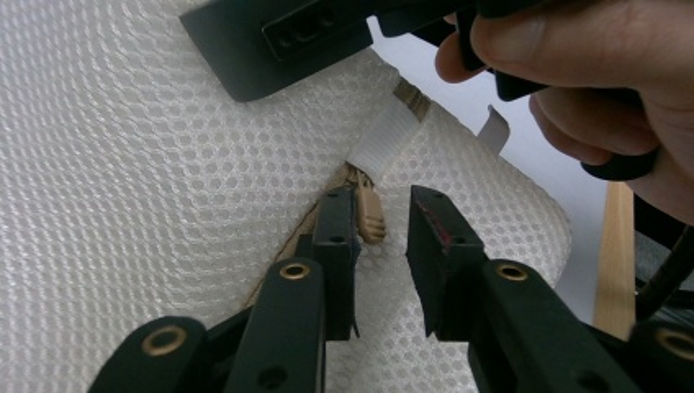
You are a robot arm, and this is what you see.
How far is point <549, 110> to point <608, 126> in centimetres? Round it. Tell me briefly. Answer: Looks like 2 centimetres.
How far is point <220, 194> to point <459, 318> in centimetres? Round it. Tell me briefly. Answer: Looks like 9 centimetres.
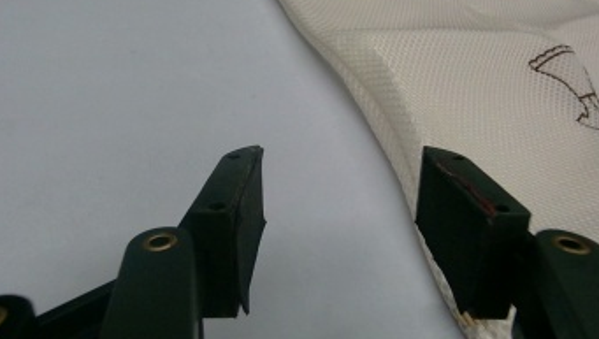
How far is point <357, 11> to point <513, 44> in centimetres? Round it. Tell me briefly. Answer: Looks like 13 centimetres.
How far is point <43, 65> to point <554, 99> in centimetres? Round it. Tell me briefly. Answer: Looks like 34 centimetres.
